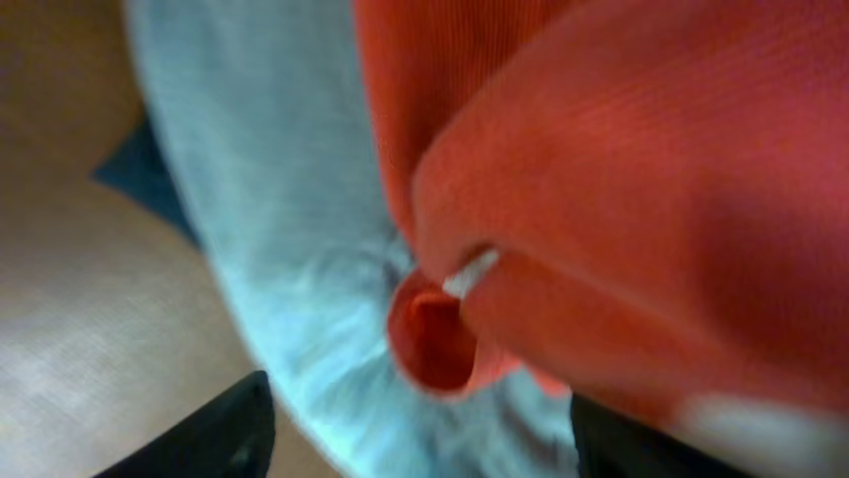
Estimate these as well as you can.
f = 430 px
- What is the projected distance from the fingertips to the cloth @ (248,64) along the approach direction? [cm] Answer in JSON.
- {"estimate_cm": 3.4}
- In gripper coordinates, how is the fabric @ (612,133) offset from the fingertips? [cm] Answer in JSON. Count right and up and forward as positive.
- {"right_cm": 2.7, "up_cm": 5.9, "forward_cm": -0.9}
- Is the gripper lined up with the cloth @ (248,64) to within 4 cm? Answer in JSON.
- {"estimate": false}
